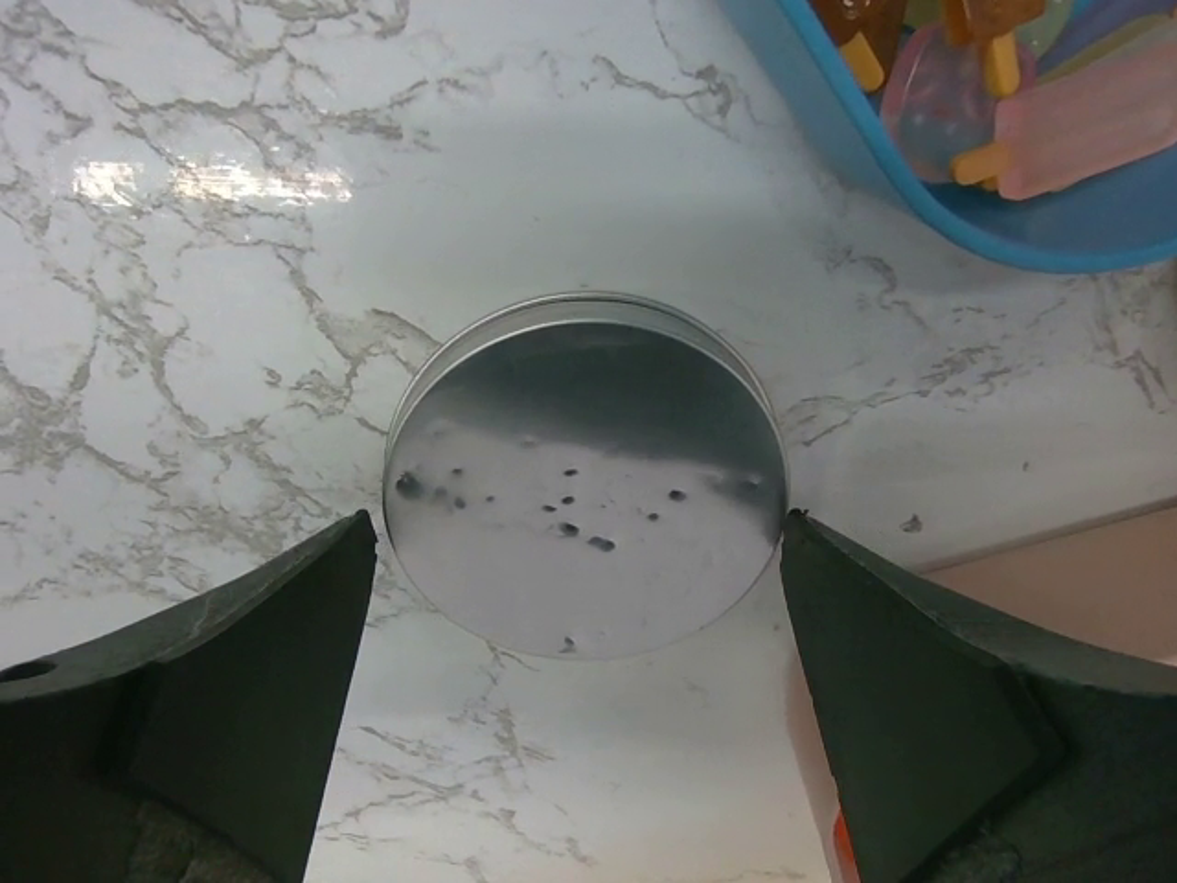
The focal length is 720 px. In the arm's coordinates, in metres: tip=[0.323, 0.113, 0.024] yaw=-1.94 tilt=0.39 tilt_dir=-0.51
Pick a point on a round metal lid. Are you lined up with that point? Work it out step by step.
Round metal lid: pixel (585, 464)
Going straight down, the gripper lands at: (576, 543)
Gap right in the image ≈ 0.002 m
Gap up in the image ≈ 0.019 m
Image right, in the arm's axes = (cos(yaw), sin(yaw)) = (cos(-1.94), sin(-1.94)) = (-0.361, -0.933)
Image up, in the arm's axes = (-sin(yaw), cos(yaw)) = (0.933, -0.361)
Move = gap right × image right + gap up × image up = 0.002 × (-0.361, -0.933) + 0.019 × (0.933, -0.361) = (0.017, -0.009) m
New position = tip + move = (0.323, 0.113) + (0.017, -0.009) = (0.340, 0.104) m
Distance to move = √(0.017² + (-0.009)²) = 0.019 m
Lined up (within 0.02 m)? 0.019 < 0.02, so yes
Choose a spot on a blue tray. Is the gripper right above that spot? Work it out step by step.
Blue tray: pixel (1113, 221)
Going straight down, the gripper lands at: (576, 543)
Gap right in the image ≈ 0.077 m
Gap up in the image ≈ 0.068 m
Image right, in the arm's axes = (cos(yaw), sin(yaw)) = (cos(-1.94), sin(-1.94)) = (-0.361, -0.933)
Image up, in the arm's axes = (-sin(yaw), cos(yaw)) = (0.933, -0.361)
Move = gap right × image right + gap up × image up = 0.077 × (-0.361, -0.933) + 0.068 × (0.933, -0.361) = (0.036, -0.096) m
New position = tip + move = (0.323, 0.113) + (0.036, -0.096) = (0.359, 0.017) m
Distance to move = √(0.036² + (-0.096)²) = 0.103 m
Lined up (within 0.02 m)? 0.103 ≥ 0.02, so no
